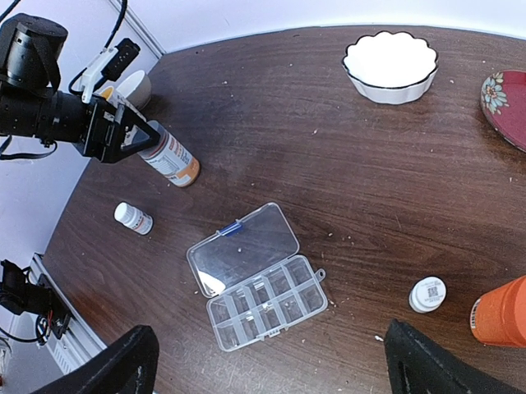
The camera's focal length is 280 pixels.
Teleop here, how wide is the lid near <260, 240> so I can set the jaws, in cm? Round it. 6 cm or so.
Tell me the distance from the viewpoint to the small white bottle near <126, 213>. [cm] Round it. About 38 cm from the camera.
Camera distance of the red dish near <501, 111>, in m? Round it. That's 0.27 m.
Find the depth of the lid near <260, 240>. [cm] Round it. Estimated at 32 cm.
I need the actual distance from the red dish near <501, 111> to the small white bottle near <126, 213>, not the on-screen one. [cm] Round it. My estimate is 55 cm.
